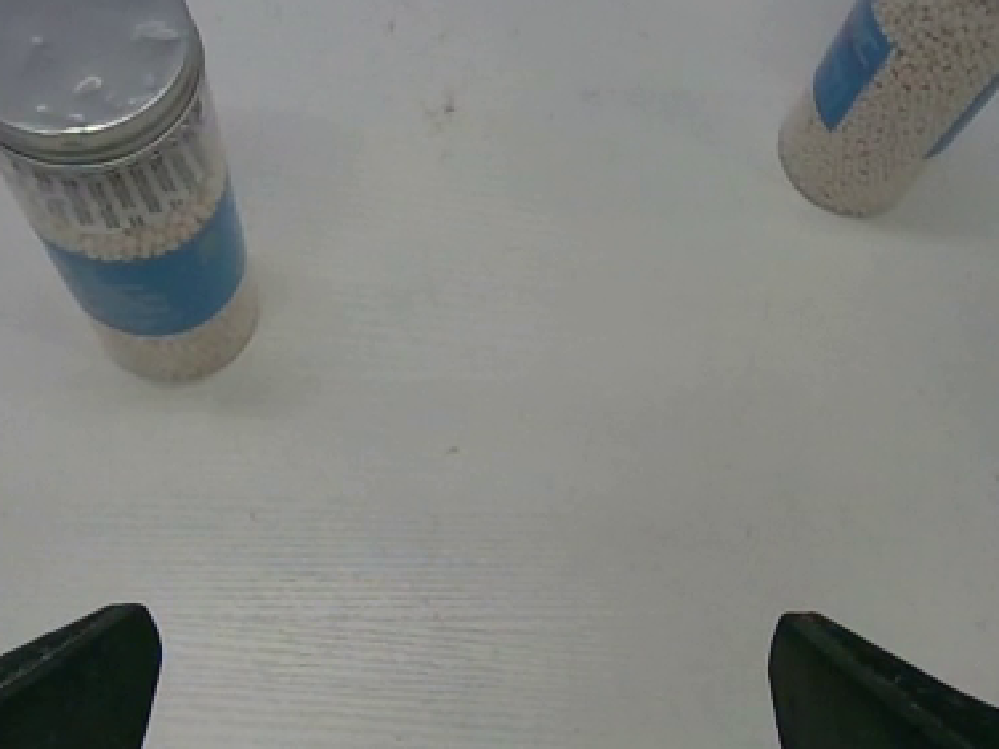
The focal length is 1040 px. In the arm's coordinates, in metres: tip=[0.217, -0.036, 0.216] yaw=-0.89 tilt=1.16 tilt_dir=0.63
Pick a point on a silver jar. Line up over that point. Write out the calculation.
Silver jar: at (67, 30)
Spot straight below the gripper: (411, 730)
Error right in the picture ≈ -0.088 m
Error up in the picture ≈ 0.147 m
Picture right, in the arm's axes = (cos(yaw), sin(yaw)) = (cos(-0.89), sin(-0.89)) = (0.629, -0.777)
Picture up, in the arm's axes = (-sin(yaw), cos(yaw)) = (0.777, 0.629)
Move = error right * picture right + error up * picture up = -0.088 * (0.629, -0.777) + 0.147 * (0.777, 0.629) = (0.059, 0.161) m
Target = tip + move = (0.217, -0.036) + (0.059, 0.161) = (0.276, 0.125) m
Length of the move = sqrt(0.059^2 + 0.161^2) = 0.171 m
Lined up before the move (within 0.02 m)? 0.171 >= 0.02, so no
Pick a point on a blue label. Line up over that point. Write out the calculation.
Blue label: at (168, 293)
Spot straight below the gripper: (411, 730)
Error right in the picture ≈ -0.078 m
Error up in the picture ≈ 0.123 m
Picture right, in the arm's axes = (cos(yaw), sin(yaw)) = (cos(-0.89), sin(-0.89)) = (0.629, -0.777)
Picture up, in the arm's axes = (-sin(yaw), cos(yaw)) = (0.777, 0.629)
Move = error right * picture right + error up * picture up = -0.078 * (0.629, -0.777) + 0.123 * (0.777, 0.629) = (0.047, 0.138) m
Target = tip + move = (0.217, -0.036) + (0.047, 0.138) = (0.264, 0.102) m
Length of the move = sqrt(0.047^2 + 0.138^2) = 0.146 m
Lined up before the move (within 0.02 m)? 0.146 >= 0.02, so no
